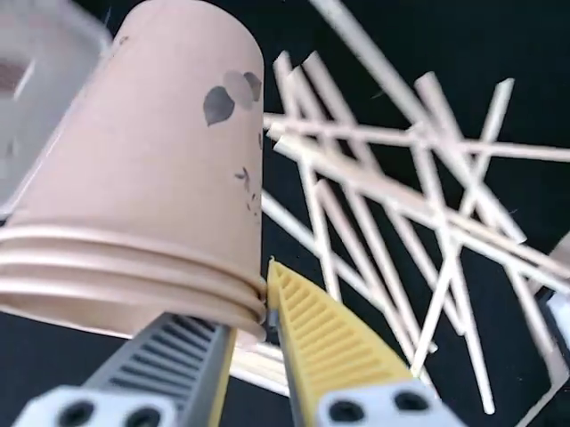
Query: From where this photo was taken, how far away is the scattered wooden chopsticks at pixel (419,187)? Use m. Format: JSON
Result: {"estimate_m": 0.240}
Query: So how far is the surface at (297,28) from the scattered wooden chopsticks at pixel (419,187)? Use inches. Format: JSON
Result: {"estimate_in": 4.6}
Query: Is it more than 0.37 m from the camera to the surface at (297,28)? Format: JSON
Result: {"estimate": false}
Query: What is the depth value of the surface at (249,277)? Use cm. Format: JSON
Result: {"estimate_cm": 10.8}
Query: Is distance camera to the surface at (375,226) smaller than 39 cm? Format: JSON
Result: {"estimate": true}
